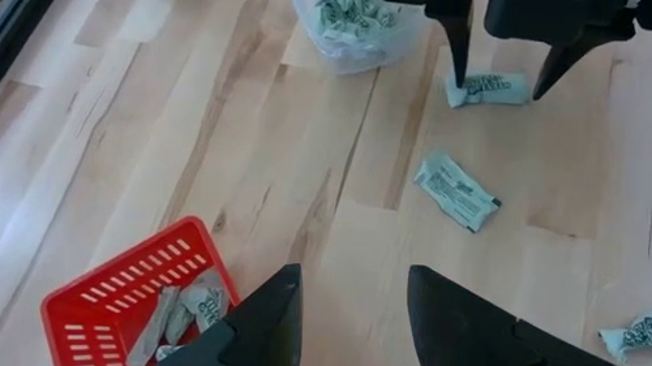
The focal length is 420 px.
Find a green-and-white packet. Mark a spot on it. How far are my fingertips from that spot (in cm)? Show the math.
Where the fingertips would meet: pixel (356, 283), depth ≈ 11.0 cm
Green-and-white packet: pixel (468, 205), depth ≈ 29.9 cm
Ahead = object depth - fingertip depth = 29.9 - 11.0 = 18.9 cm
Right of the fingertips ≈ 9.7 cm
Down from the fingertips ≈ -2.2 cm
Straight-line distance = √(ahead² + right² + down²) = √(18.9² + 9.7² + (-2.2)²) = 21.4 cm
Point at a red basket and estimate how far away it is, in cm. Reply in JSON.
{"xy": [98, 310], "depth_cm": 28.8}
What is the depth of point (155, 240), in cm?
26.4
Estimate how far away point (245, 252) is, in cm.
31.4
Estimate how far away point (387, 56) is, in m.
0.348
